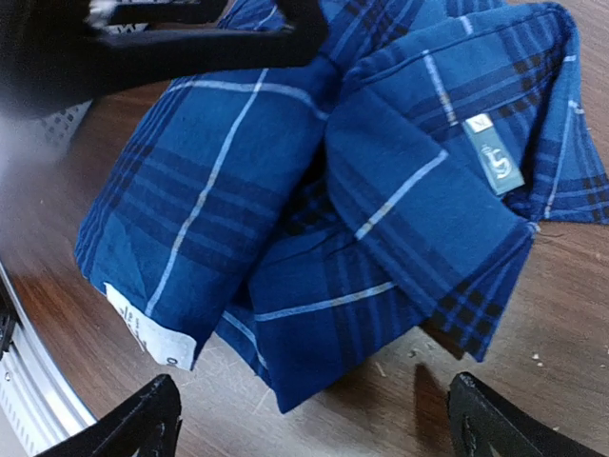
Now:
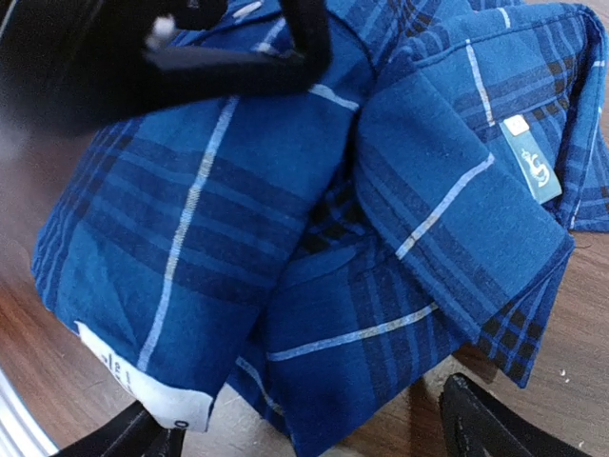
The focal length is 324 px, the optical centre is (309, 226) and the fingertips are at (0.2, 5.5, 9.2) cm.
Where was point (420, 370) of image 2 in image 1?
[384, 337]
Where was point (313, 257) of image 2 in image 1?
[292, 239]
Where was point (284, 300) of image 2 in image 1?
[268, 272]
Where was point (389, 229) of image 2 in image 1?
[350, 216]
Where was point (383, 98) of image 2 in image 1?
[341, 110]
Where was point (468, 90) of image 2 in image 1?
[428, 96]
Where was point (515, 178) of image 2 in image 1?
[470, 171]
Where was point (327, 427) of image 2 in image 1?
[303, 379]
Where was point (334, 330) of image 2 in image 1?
[309, 299]
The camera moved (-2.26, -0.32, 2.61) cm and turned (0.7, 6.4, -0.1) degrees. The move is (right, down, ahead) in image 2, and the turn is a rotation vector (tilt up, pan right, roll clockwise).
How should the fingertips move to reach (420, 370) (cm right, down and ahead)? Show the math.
Match in image 1: (384, 337)
Lens distortion: too large to triangulate
Depth by eye ≈ 10.0 cm
Right of the camera ≈ 3.9 cm
Down from the camera ≈ 5.0 cm
Offset = (right, down, depth) - fingertips = (3.9, 5.0, 10.0) - (0.2, 5.5, 9.2) = (3.7, -0.5, 0.8) cm
Between the fingers? maybe
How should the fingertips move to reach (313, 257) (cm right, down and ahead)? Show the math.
Match in image 1: (292, 239)
Lens distortion: small
Without the rotation = (292, 239) rotated by (-0.7, -6.4, 0.1) degrees = (255, 243)
Parallax in x = 255 - 313 = -58 px
Pixels from centre = 255 - 309 = -54 px
Depth = (focal length * move right - pixels from centre * move ahead) / parallax = (324 * (-2.26) - (-54) * 2.61) / (-58) = (-732.24 - (-140.94)) / (-58) = -591.3 / (-58) = 10.2 cm
Right of the camera = (x - centre x) * depth / focal length = (313 - 309) * 10.2 / 324 = 0.1 cm
Down from the camera = (y - centre y) * depth / focal length = (257 - 226) * 10.2 / 324 = 1.0 cm
Offset = (right, down, depth) - fingertips = (0.1, 1.0, 10.2) - (0.2, 5.5, 9.2) = (-0.1, -4.5, 1.0) cm
Between the fingers? no
